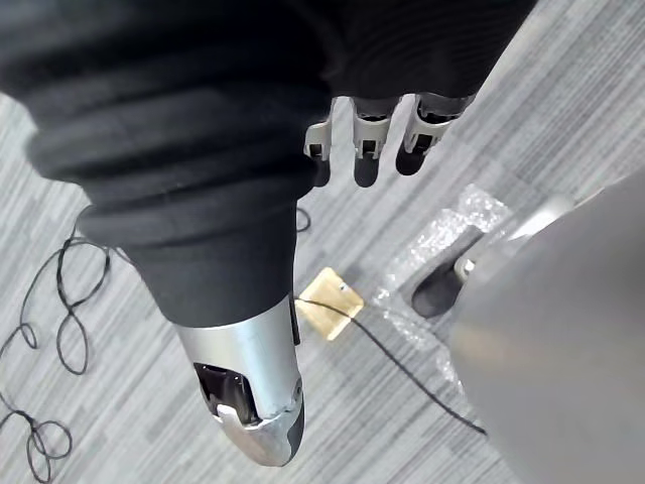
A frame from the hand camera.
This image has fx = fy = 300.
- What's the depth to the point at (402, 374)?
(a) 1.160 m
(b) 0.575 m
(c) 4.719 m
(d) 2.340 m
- b
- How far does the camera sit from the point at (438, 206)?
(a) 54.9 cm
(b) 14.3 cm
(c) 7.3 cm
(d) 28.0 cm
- a
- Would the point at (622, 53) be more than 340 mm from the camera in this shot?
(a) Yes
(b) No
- a
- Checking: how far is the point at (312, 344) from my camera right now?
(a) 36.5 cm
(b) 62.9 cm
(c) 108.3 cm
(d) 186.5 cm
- b
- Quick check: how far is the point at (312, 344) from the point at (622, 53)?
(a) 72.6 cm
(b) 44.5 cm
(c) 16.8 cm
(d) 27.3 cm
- a
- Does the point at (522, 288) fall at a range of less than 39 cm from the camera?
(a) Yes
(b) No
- a
